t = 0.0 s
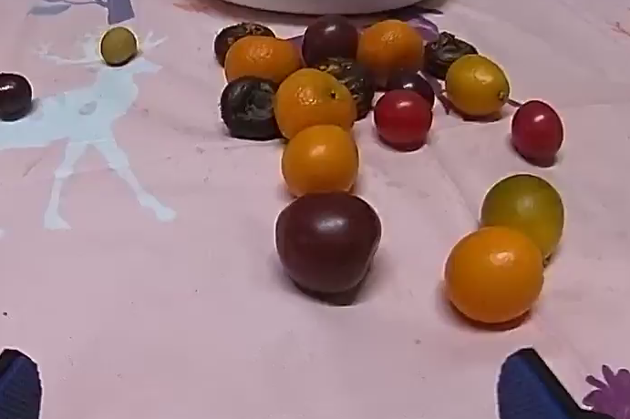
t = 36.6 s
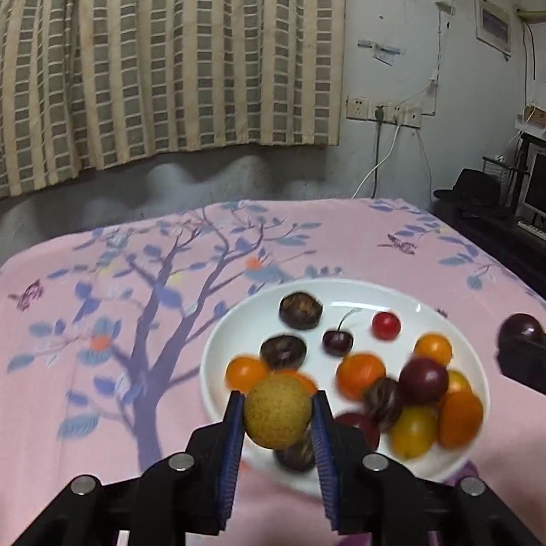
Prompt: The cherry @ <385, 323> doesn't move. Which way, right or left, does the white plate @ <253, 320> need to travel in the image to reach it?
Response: right

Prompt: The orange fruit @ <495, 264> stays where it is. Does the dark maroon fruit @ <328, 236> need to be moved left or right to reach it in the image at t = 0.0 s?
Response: right

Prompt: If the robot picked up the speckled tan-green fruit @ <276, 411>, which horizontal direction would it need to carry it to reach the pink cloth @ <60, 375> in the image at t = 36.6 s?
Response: left

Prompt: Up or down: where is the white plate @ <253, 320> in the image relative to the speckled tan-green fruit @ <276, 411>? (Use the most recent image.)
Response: up

